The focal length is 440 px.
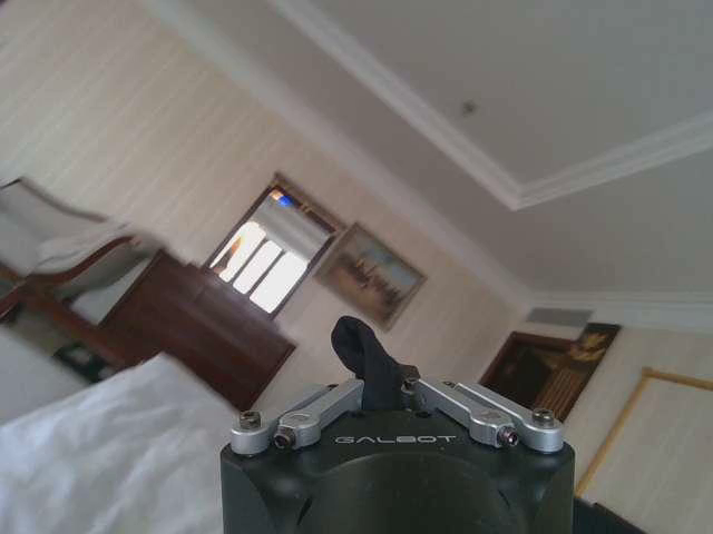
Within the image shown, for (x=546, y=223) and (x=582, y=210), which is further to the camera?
(x=546, y=223)

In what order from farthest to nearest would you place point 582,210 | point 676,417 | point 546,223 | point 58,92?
point 58,92 → point 546,223 → point 582,210 → point 676,417

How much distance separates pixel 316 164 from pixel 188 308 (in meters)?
1.59

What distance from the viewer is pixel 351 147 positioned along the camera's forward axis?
3.72 meters

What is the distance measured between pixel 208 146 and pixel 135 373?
103.64 inches

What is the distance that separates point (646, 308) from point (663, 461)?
1.07m

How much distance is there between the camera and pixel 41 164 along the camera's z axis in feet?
10.65

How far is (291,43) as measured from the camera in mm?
2924

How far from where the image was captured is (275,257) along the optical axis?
3591mm

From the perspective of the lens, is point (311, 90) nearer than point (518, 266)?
Yes

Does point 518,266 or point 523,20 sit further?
point 518,266

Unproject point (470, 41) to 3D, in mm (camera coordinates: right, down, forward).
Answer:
(545, -1135, 2144)

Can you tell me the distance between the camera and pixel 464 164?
9.490 ft

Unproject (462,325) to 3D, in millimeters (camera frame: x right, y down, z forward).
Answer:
(927, 472, 3946)

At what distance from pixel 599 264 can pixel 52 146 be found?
4.04 meters

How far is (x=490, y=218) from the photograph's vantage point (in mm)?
3326

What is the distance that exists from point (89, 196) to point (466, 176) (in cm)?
280.2

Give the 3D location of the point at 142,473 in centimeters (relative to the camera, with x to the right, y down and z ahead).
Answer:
(-42.8, 39.6, 85.9)

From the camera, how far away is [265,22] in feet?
9.51

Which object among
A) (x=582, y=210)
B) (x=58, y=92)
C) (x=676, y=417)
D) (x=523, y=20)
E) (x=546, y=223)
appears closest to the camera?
(x=523, y=20)

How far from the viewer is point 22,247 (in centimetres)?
263.1

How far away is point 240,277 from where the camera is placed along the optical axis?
138.54 inches

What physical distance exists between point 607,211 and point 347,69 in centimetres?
177.7
